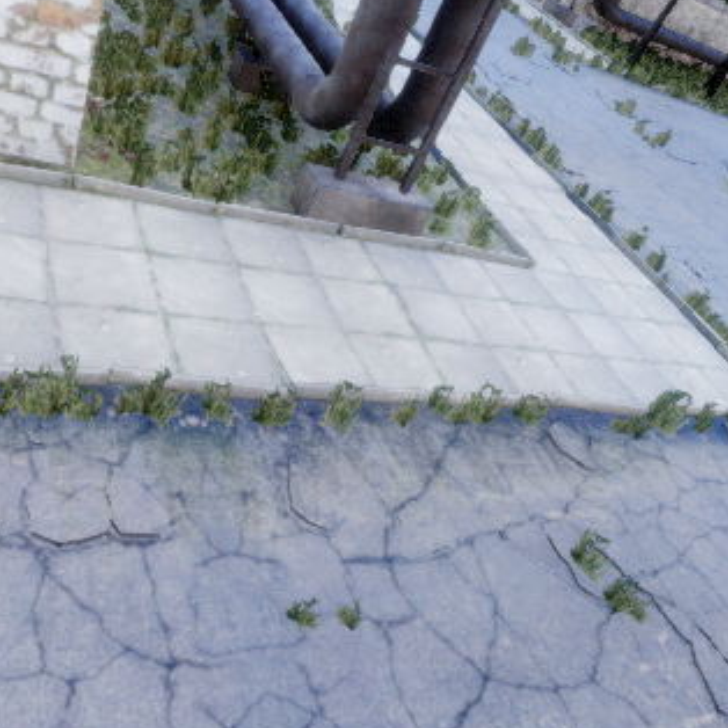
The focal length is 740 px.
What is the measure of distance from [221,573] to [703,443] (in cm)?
684

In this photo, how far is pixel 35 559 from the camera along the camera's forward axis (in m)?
4.61

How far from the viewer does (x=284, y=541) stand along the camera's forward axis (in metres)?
5.57

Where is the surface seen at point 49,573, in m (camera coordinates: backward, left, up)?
(-4.58, 2.01, -1.35)

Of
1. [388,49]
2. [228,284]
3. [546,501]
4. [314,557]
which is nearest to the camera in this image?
[314,557]

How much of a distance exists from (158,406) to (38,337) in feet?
4.08

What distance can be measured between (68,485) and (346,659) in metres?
2.30

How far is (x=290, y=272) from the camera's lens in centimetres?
856

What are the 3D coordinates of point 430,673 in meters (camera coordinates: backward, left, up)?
(-5.23, -0.46, -2.21)

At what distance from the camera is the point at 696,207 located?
18.4 meters

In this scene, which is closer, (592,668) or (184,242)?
(592,668)

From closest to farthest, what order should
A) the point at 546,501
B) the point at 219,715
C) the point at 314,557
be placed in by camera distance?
the point at 219,715 < the point at 314,557 < the point at 546,501

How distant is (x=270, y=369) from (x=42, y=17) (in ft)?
13.5

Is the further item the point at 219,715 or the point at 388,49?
the point at 388,49

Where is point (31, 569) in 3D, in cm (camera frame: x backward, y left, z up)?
(-455, 212, -131)

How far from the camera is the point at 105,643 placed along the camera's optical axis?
4.40m

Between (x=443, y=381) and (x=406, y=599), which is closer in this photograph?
(x=406, y=599)

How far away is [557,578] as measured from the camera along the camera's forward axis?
652 cm

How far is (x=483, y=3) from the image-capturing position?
8968 mm

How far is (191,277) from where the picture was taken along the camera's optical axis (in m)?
7.68

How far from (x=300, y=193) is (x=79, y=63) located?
303 cm

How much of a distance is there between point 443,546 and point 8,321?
411cm

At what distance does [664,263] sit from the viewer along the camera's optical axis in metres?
13.5
